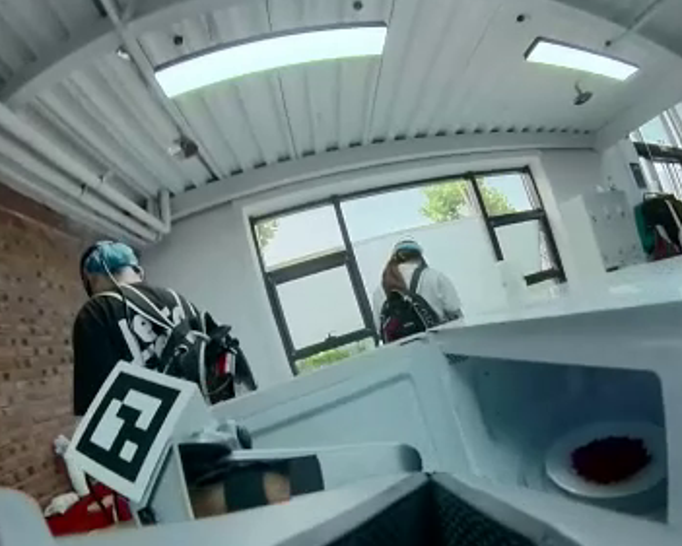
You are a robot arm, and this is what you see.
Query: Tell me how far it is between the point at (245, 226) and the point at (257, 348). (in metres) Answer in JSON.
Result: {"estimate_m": 1.05}
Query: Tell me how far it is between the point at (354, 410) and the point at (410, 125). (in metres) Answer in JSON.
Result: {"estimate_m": 2.65}
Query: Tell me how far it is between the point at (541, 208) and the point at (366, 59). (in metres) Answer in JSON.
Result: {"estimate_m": 2.36}
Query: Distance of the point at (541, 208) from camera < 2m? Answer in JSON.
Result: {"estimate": false}
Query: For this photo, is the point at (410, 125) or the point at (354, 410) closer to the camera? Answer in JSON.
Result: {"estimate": "point at (354, 410)"}
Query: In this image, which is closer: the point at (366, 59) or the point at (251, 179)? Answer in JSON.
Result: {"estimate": "point at (366, 59)"}
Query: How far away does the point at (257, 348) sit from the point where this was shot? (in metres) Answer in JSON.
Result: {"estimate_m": 2.47}
